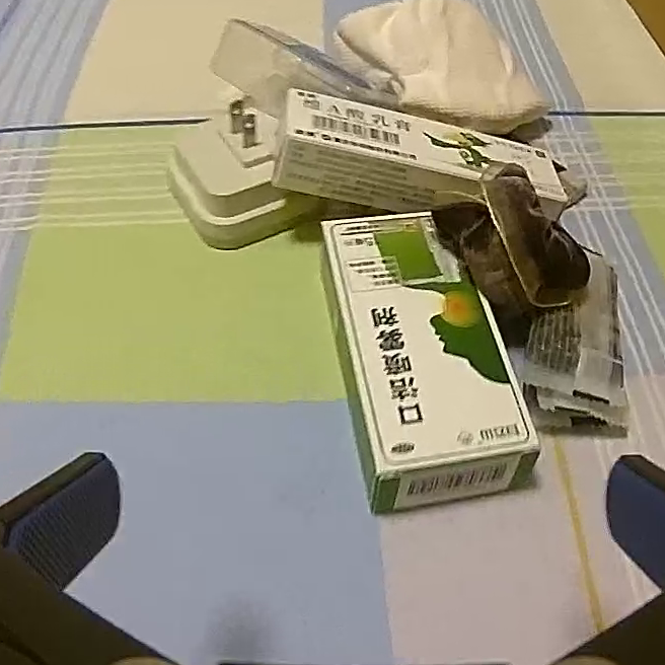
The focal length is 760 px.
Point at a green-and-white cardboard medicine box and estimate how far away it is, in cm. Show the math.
Position in the image: (437, 404)
Edge pixels: (345, 370), (500, 339)
Apparent span = sqrt((500 - 345)^2 + (370 - 339)^2) = 158 px
Physical span ≈ 5.7 cm
Depth = focal length * physical span / apparent span = 760 * 5.7 / 158 = 27.4 cm
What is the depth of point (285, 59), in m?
0.347
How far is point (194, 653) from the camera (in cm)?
21.9
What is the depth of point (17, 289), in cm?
31.4
